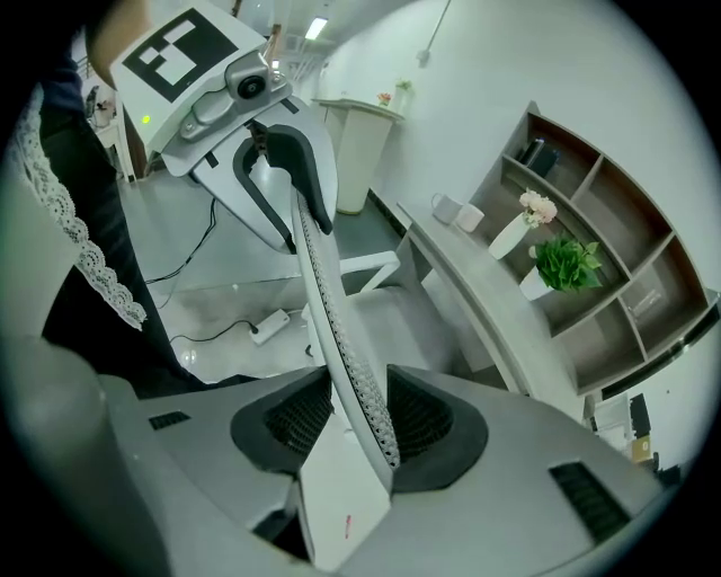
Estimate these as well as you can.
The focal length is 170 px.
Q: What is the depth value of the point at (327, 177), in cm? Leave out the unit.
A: 11.9
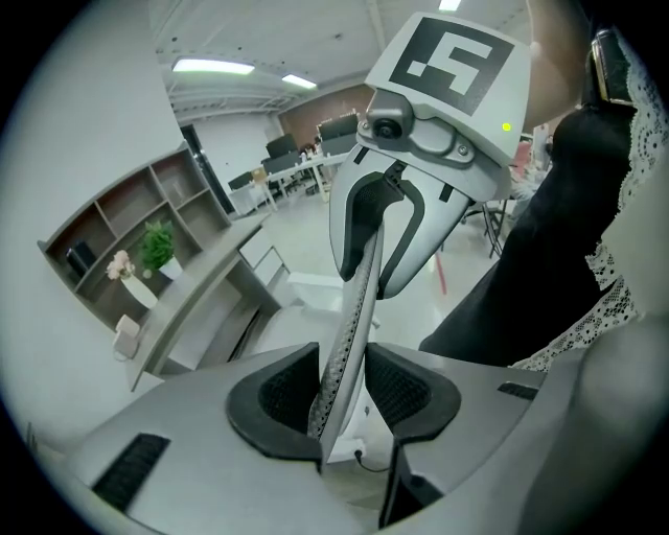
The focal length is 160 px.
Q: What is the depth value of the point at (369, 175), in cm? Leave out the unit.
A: 10.8
